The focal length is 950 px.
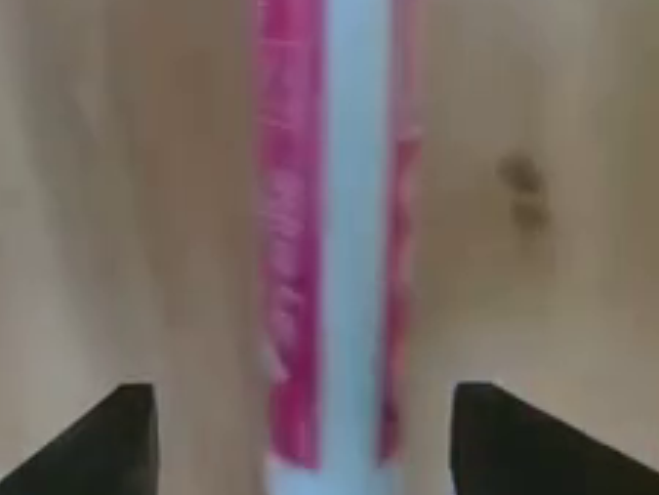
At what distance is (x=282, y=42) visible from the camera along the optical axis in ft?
0.32

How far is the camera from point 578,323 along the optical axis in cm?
12.3

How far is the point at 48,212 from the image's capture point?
0.376 feet

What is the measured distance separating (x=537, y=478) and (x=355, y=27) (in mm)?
46

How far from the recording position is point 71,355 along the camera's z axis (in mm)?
121

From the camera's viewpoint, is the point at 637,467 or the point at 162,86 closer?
the point at 637,467

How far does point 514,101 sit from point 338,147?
2.5cm

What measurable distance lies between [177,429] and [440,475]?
0.04m

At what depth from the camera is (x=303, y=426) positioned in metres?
0.11

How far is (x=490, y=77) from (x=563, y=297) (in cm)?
2.9

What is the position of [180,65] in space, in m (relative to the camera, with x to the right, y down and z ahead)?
(-0.018, -0.021, 0.109)

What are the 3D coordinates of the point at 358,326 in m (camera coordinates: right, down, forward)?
(0.003, 0.009, 0.105)

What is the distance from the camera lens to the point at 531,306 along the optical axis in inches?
4.81

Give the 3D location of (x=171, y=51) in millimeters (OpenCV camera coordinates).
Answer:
(-18, -23, 109)

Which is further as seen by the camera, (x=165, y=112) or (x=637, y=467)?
(x=165, y=112)

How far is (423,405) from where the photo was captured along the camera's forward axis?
126mm

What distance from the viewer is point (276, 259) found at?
0.345 ft

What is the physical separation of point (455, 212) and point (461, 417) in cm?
2.6

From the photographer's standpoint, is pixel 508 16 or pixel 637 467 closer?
pixel 637 467

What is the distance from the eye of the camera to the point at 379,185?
10.2 centimetres

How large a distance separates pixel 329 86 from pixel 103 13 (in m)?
0.03
